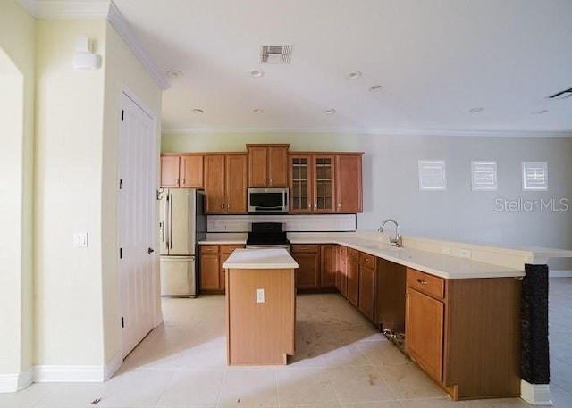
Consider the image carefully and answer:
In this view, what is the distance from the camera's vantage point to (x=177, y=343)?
269 cm

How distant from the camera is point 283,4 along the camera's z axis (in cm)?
202

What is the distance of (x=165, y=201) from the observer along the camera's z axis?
13.6ft

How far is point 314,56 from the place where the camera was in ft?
8.79

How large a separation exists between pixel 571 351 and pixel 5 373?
185 inches

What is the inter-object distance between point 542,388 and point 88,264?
10.8 feet

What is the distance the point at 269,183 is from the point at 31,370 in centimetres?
342

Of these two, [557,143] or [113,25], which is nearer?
[113,25]

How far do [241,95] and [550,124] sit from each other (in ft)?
17.6

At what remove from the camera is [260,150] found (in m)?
4.61

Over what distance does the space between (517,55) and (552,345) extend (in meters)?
2.85

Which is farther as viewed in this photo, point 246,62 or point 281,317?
point 246,62

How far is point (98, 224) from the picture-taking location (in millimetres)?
2062

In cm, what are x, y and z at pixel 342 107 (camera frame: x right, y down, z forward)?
(83, -141, 402)

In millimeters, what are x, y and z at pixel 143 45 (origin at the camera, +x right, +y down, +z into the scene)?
(-1305, -1448, 2512)

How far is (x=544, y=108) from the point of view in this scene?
4.05 m

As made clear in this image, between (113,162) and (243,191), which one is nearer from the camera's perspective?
(113,162)

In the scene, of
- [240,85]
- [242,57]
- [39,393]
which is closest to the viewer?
[39,393]

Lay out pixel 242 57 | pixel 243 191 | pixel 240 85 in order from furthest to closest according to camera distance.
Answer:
1. pixel 243 191
2. pixel 240 85
3. pixel 242 57

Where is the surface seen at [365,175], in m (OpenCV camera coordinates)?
(1.45, -0.53, 5.05)

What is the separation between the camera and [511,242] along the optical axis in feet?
17.0

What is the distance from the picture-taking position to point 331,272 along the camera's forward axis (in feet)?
14.5

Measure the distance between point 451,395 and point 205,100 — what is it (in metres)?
3.99
